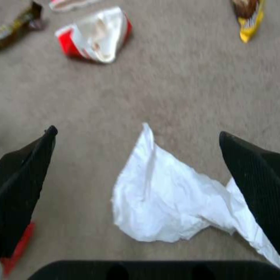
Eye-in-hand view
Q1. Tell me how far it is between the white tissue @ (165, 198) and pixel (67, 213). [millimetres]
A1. Approximately 111 mm.

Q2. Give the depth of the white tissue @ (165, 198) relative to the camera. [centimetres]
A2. Approximately 20.6 cm.

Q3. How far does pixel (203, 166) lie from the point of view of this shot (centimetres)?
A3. Approximately 23.8 cm.

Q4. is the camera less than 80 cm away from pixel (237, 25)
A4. Yes.

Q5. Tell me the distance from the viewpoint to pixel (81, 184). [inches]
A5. Approximately 8.9 in.

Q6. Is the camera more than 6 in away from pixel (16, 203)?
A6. No.

